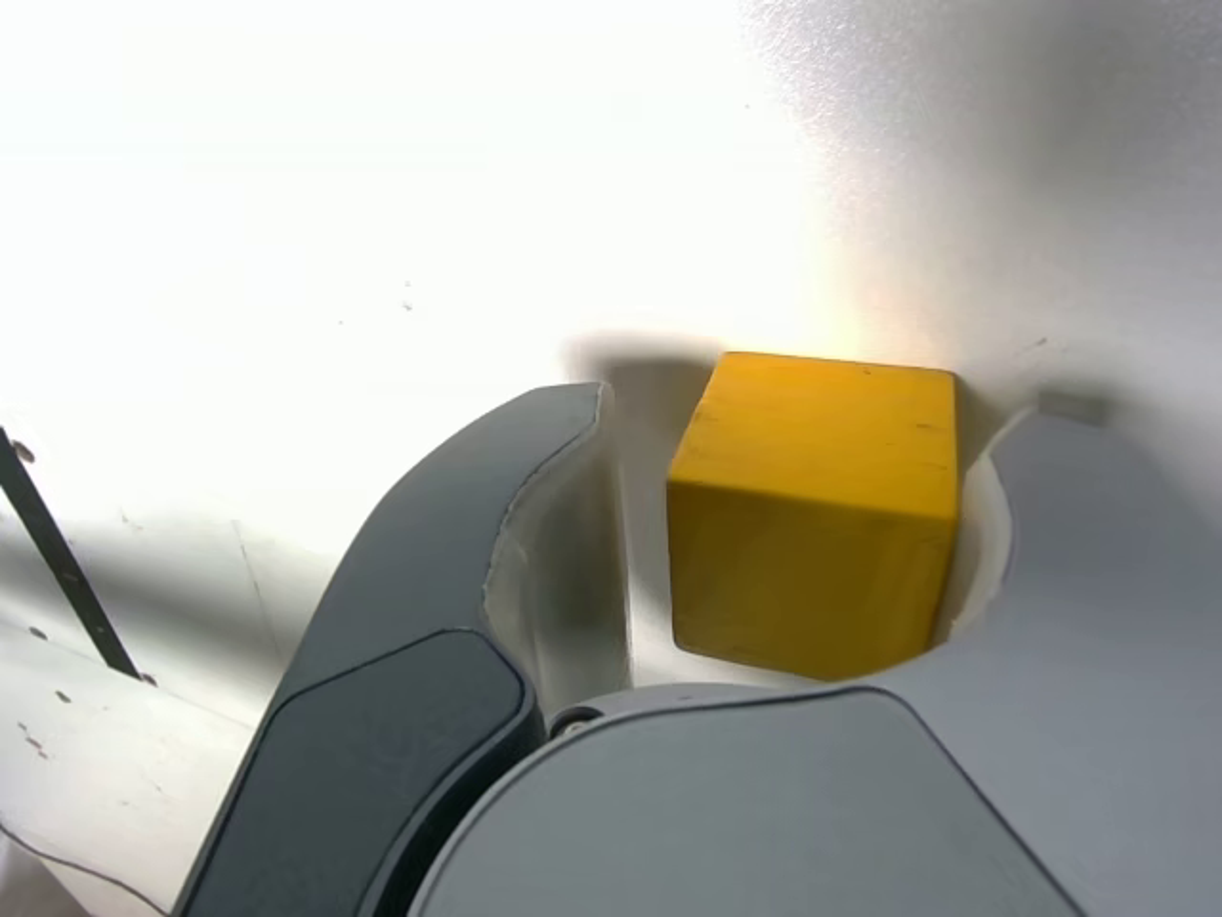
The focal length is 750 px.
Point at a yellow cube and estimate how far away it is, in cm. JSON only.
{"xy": [816, 507], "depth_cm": 10.1}
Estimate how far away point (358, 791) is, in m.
0.062
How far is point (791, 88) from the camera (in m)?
0.110
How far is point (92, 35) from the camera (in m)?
0.145
